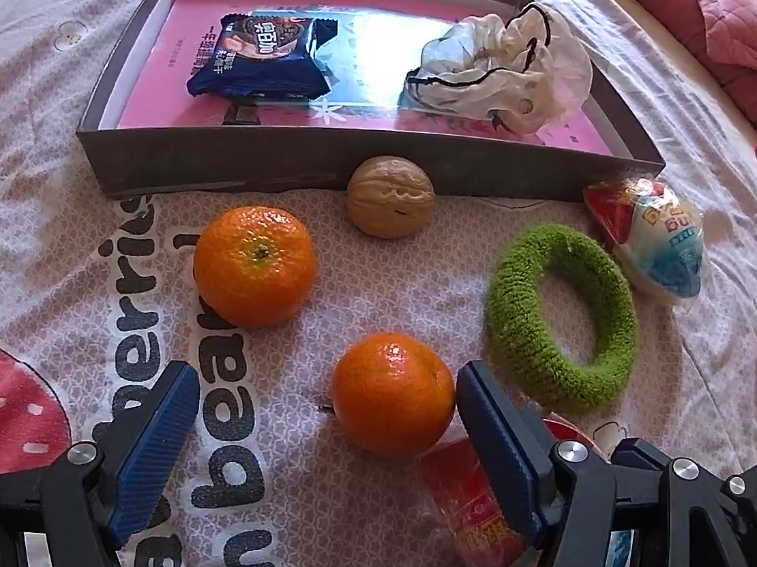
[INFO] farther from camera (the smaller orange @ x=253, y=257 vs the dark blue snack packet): dark blue snack packet
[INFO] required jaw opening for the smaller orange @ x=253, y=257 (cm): 3.8
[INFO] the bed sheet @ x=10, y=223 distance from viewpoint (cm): 14.4
